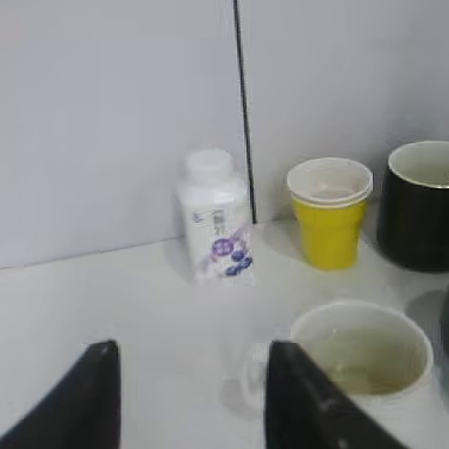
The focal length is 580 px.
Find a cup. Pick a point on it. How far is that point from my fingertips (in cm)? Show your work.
Where the fingertips would meet: at (189, 400), depth ≈ 12.0 cm
Cup: at (328, 188), depth ≈ 53.2 cm
Ahead = object depth - fingertip depth = 53.2 - 12.0 = 41.2 cm
Right of the fingertips ≈ 13.5 cm
Down from the fingertips ≈ -7.1 cm
Total distance = sqrt(ahead^2 + right^2 + down^2) = sqrt(41.2^2 + 13.5^2 + (-7.1)^2) = 43.9 cm
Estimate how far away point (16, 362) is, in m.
0.489
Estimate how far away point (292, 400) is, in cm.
9.4
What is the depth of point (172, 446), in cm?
40.4
